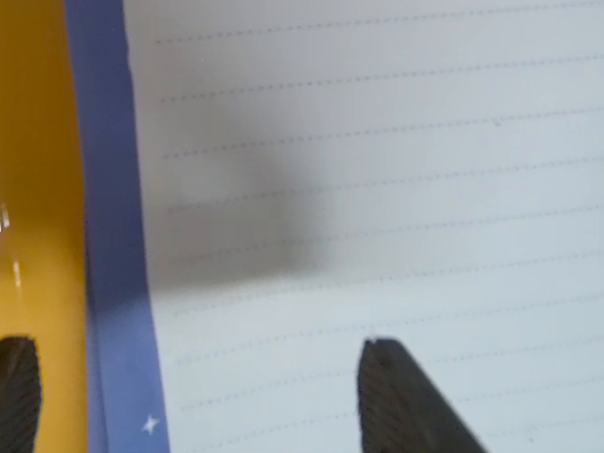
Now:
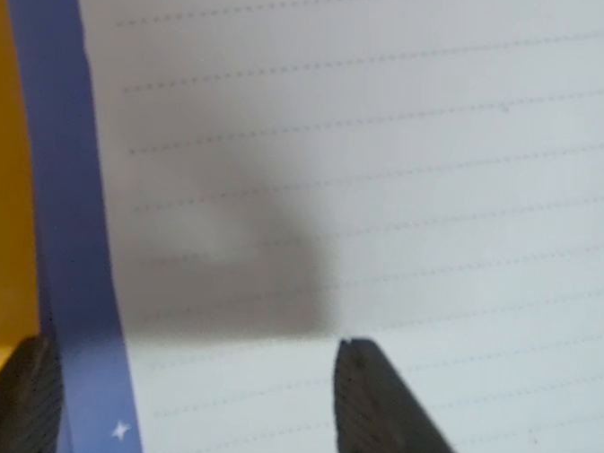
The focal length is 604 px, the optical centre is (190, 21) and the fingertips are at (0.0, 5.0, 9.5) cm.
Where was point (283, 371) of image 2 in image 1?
[299, 363]
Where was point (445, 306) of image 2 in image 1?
[451, 305]
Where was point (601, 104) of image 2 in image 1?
[587, 121]
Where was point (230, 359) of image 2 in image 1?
[251, 352]
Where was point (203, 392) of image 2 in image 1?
[225, 385]
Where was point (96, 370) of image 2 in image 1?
[129, 364]
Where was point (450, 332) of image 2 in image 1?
[455, 329]
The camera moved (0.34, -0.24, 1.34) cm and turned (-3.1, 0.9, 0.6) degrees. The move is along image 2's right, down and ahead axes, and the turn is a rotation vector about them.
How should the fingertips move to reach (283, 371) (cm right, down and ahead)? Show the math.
Same point in image 1: (299, 363)
Lens distortion: small
Without the rotation = (299, 363) rotated by (3.1, -0.9, -0.6) degrees = (290, 319)
Disparity in y = 319 − 371 = -52 px
Pixels from centre = 319 − 21 = 298 px
Depth = (focal length × move down − pixels from centre × move ahead) / disparity = (604 × (-0.24) − 298 × 1.34) / (-52) = (-144.96 − 399.32) / (-52) = -544.28 / (-52) = 10.5 cm
Right of the camera ≈ 1.6 cm
Down from the camera ≈ 5.7 cm
Offset = (right, down, depth) − fingertips = (1.6, 5.7, 10.5) − (0.0, 5.0, 9.5) = (1.6, 0.7, 1.0) cm
Is that point where the fingertips would close? maybe
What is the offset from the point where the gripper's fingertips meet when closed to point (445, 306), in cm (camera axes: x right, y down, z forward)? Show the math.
Same point in image 1: (451, 305)
Lens distortion: small
Without the rotation = (451, 305) rotated by (3.1, -0.9, -0.6) degrees = (437, 262)
Disparity in y = 262 − 306 = -44 px
Pixels from centre = 262 − 21 = 241 px
Depth = (focal length × move down − pixels from centre × move ahead) / disparity = (604 × (-0.24) − 241 × 1.34) / (-44) = (-144.96 − 322.94) / (-44) = -467.9 / (-44) = 10.6 cm
Right of the camera ≈ 4.5 cm
Down from the camera ≈ 4.7 cm
Offset = (right, down, depth) − fingertips = (4.5, 4.7, 10.6) − (0.0, 5.0, 9.5) = (4.5, -0.3, 1.1) cm
Is that point where the fingertips would close? maybe
